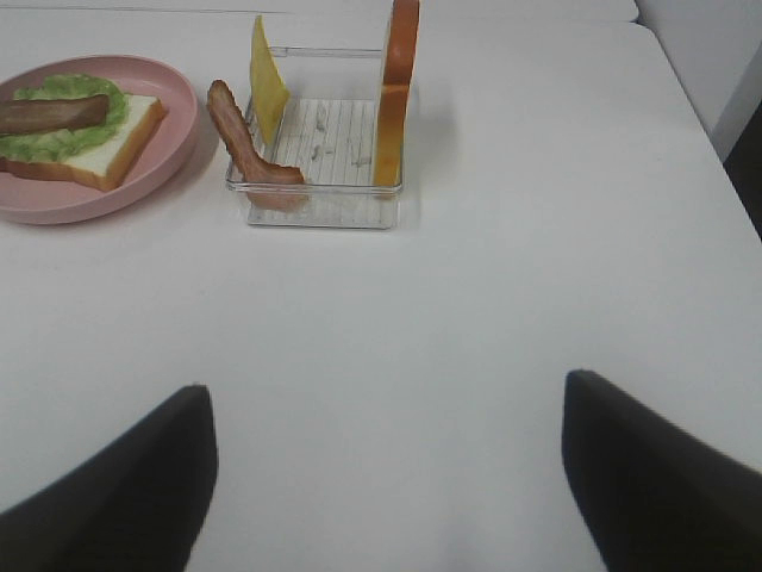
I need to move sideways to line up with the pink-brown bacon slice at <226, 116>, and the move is 10.6cm to the left.
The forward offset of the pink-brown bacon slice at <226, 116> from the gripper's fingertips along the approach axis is 35.2cm.
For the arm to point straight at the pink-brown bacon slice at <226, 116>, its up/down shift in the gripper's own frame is 1.7cm up.
